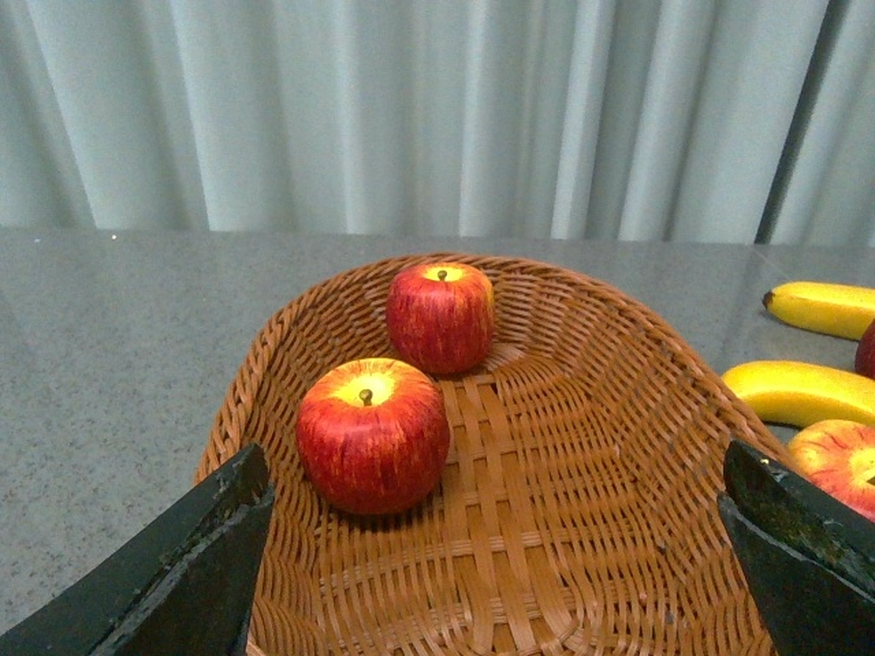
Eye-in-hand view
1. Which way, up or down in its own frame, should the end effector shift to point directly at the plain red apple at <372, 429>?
down
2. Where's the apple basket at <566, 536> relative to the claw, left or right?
right
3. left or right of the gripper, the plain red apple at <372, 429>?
left
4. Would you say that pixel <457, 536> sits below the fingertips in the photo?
yes
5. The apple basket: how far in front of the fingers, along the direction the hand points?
9.7 cm
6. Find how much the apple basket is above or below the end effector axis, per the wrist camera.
down by 14.0 cm
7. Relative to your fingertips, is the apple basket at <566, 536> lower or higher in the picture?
lower
